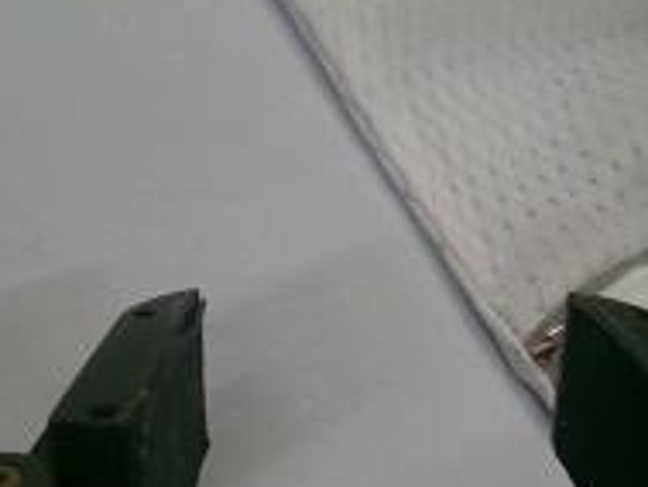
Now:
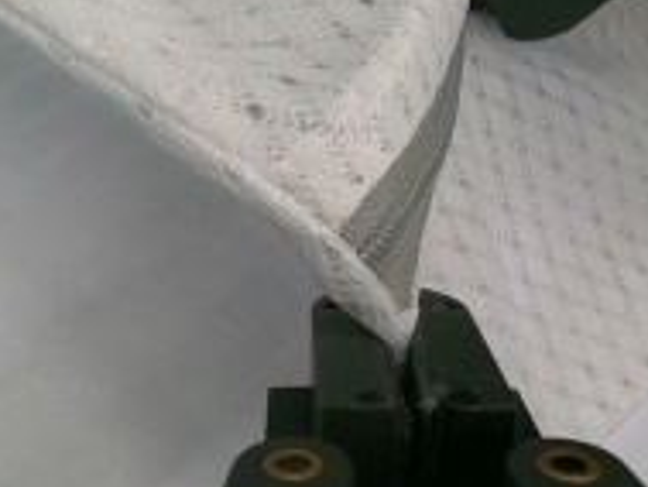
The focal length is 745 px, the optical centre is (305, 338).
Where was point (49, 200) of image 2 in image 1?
[398, 271]
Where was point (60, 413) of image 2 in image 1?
[386, 432]
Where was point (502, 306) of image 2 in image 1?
out of view
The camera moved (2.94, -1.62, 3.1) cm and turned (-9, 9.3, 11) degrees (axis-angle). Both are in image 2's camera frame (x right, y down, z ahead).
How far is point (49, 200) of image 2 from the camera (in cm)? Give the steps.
In image 1: (398, 271)
Lens distortion: small
Corrected for the turn = (398, 271) rotated by (9, -9.3, -11) degrees = (252, 146)
Shift in x = 252 - 49 = 203 px
Pixels from centre = 252 - 305 = -53 px
Depth = (focal length * move right - pixels from centre * move ahead) / shift = (745 * 2.94 - (-53) * 3.1) / 203 = (2190.3 - (-164.3)) / 203 = 2354.6 / 203 = 11.6 cm
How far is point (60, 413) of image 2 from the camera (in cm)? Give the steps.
In image 1: (386, 432)
Lens distortion: small
Corrected for the turn = (386, 432) rotated by (9, -9.3, -11) degrees = (270, 309)
Shift in x = 270 - 60 = 210 px
Pixels from centre = 270 - 305 = -35 px
Depth = (focal length * move right - pixels from centre * move ahead) / shift = (745 * 2.94 - (-35) * 3.1) / 210 = (2190.3 - (-108.5)) / 210 = 2298.8 / 210 = 10.9 cm
